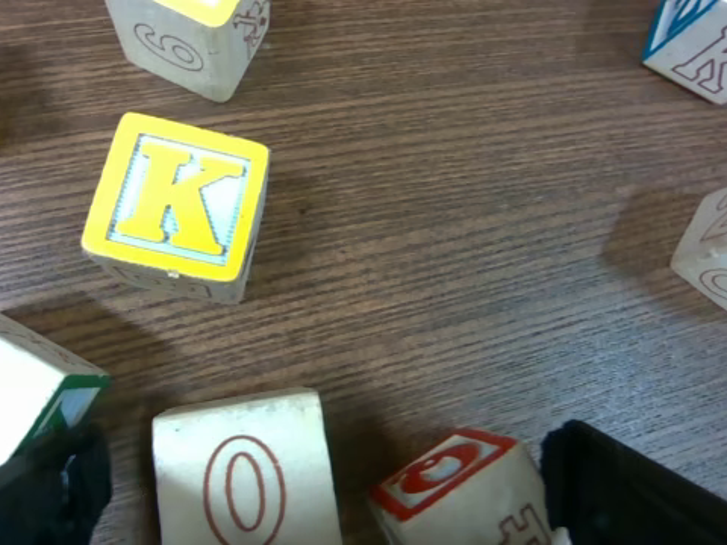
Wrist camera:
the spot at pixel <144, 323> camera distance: 117 mm.
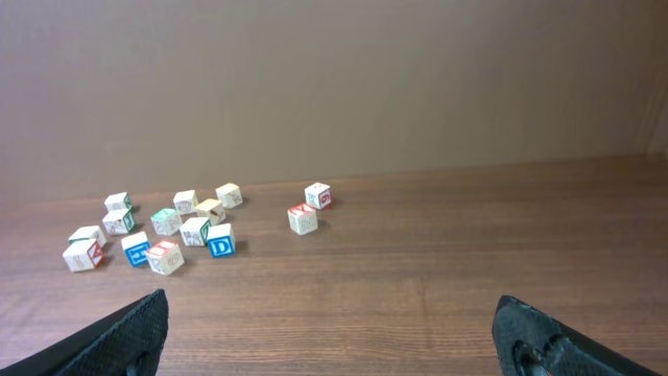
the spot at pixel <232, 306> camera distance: 359 mm.
